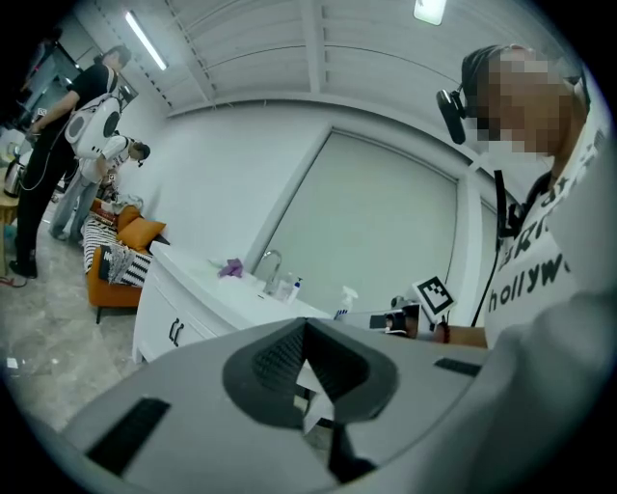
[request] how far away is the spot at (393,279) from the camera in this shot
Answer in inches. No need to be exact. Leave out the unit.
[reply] 40
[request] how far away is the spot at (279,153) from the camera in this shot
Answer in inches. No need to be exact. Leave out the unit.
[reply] 46
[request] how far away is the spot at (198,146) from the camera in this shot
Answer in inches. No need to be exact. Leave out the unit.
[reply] 55
